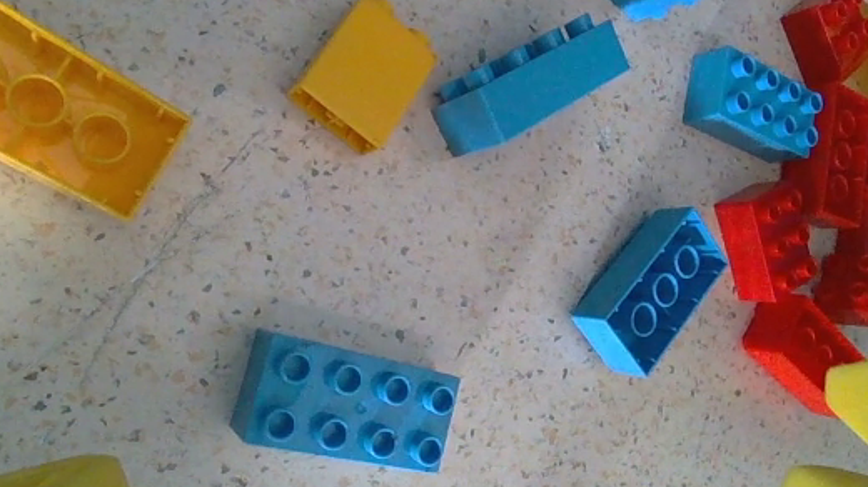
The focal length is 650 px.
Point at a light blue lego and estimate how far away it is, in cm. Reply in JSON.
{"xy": [743, 100], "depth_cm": 27.4}
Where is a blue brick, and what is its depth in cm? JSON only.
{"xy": [316, 399], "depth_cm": 18.8}
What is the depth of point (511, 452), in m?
0.243
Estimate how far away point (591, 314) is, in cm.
24.2
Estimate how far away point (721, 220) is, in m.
0.294
